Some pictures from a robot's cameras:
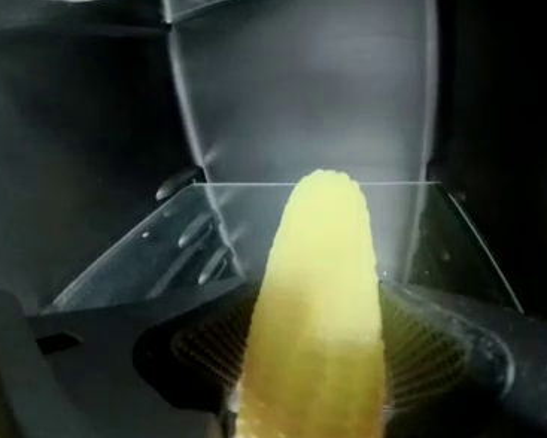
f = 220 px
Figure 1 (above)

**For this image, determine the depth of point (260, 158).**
The distance from the camera to point (260, 158) comes out to 10.8 inches.

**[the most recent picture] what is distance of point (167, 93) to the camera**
From the lens, point (167, 93) is about 9.5 inches away.

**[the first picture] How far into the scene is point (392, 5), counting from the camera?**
Seen from the camera, point (392, 5) lies at a depth of 5.0 inches.

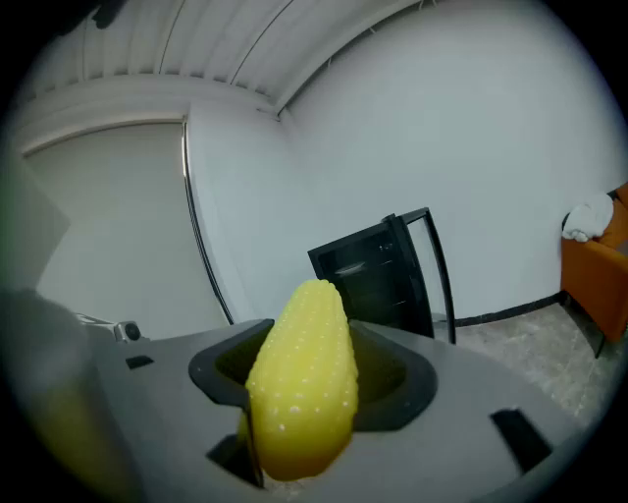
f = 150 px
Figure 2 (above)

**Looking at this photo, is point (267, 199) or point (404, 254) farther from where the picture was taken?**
Ranking point (267, 199) and point (404, 254) by depth, the farther comes out as point (267, 199).

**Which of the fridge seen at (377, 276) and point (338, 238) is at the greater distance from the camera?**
In terms of distance to the camera, between the fridge seen at (377, 276) and point (338, 238) the larger belongs to point (338, 238).

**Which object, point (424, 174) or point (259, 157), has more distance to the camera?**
Of point (424, 174) and point (259, 157), the camera is farther from point (259, 157).

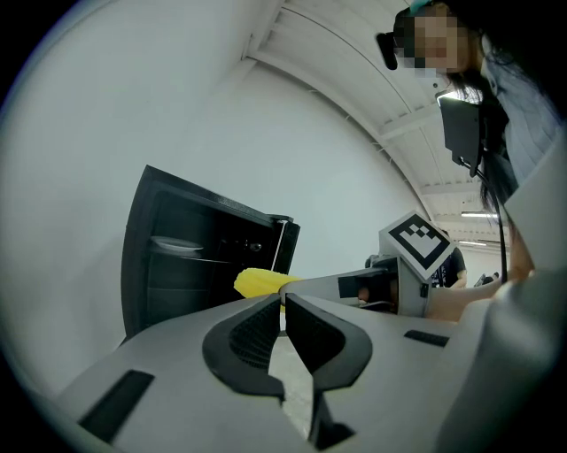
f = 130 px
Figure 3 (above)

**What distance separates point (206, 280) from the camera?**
From where the picture was taken, point (206, 280) is about 21.7 inches away.

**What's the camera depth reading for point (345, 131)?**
From where the picture was taken, point (345, 131) is about 55.3 inches away.

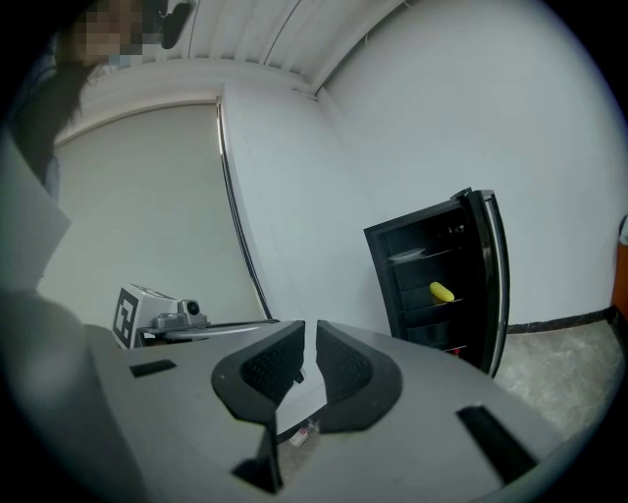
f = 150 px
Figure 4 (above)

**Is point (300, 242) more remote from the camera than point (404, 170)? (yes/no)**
no

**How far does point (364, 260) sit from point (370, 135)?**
Point (370, 135) and point (364, 260) are 42.9 inches apart.

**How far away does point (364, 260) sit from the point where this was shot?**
The range from the camera to point (364, 260) is 42.5 inches.

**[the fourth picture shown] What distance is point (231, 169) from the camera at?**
Point (231, 169) has a depth from the camera of 30.1 inches.

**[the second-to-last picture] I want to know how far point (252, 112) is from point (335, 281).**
The Euclidean distance from point (252, 112) to point (335, 281) measures 55.9 inches.

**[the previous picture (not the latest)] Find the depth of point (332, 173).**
Measured from the camera, point (332, 173) is 52.0 inches away.

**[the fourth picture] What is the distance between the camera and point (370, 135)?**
Measured from the camera, point (370, 135) is 42.0 inches away.

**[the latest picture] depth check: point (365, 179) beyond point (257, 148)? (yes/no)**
yes

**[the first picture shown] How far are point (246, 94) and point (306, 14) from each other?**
In the real scene, point (246, 94) and point (306, 14) are separated by 4.3 inches, point to point.

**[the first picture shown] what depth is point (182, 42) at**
Judging by eye, point (182, 42) is 8.6 inches from the camera.

